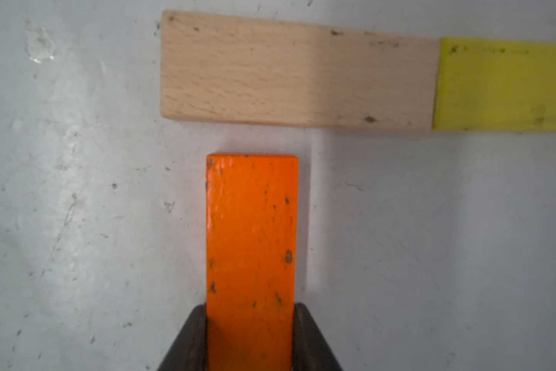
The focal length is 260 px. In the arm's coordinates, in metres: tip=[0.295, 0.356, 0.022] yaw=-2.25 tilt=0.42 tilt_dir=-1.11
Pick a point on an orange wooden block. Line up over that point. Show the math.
Orange wooden block: at (252, 183)
Where the gripper would land: (250, 318)
Gap right in the picture ≈ -0.002 m
Gap up in the picture ≈ 0.047 m
Picture right, in the arm's axes = (cos(yaw), sin(yaw)) = (cos(-2.25), sin(-2.25)) = (-0.628, -0.778)
Picture up, in the arm's axes = (-sin(yaw), cos(yaw)) = (0.778, -0.628)
Move = gap right * picture right + gap up * picture up = -0.002 * (-0.628, -0.778) + 0.047 * (0.778, -0.628) = (0.038, -0.028) m
Target = tip + move = (0.295, 0.356) + (0.038, -0.028) = (0.333, 0.328) m
Length of the move = sqrt(0.038^2 + (-0.028)^2) = 0.047 m
Lined up before the move (within 0.02 m)? 0.047 >= 0.02, so no
